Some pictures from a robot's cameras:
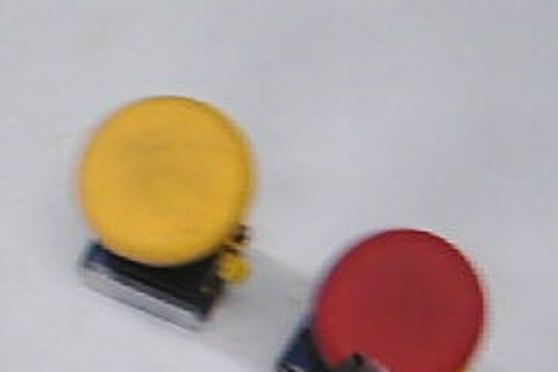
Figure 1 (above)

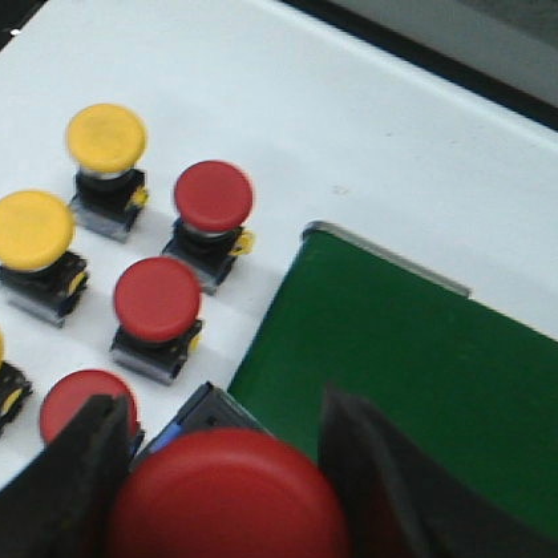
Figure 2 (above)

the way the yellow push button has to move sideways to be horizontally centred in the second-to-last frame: right.
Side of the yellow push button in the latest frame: left.
